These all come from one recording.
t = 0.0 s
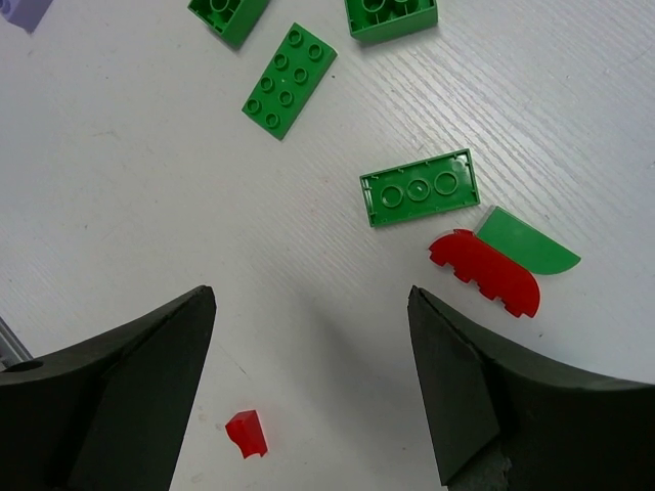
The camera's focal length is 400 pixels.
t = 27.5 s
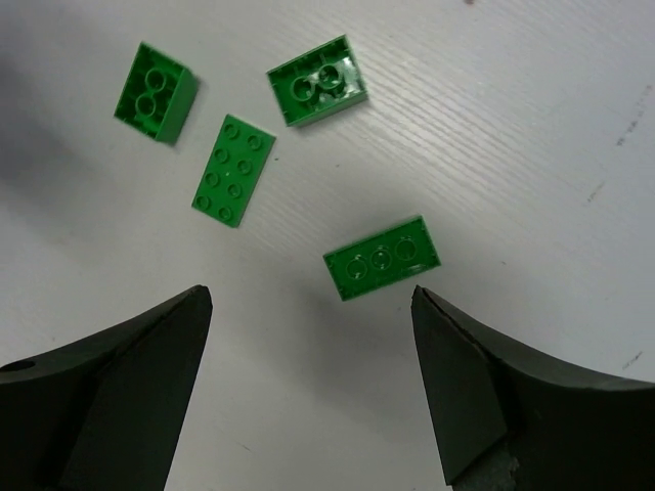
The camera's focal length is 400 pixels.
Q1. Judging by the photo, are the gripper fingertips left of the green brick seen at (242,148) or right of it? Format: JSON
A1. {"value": "right"}

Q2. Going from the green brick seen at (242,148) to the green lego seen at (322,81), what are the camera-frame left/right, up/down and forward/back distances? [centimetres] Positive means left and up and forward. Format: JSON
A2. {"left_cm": -4.9, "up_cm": 3.0, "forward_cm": -2.6}

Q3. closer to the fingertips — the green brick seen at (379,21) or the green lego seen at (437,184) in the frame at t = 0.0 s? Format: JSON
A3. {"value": "green lego"}

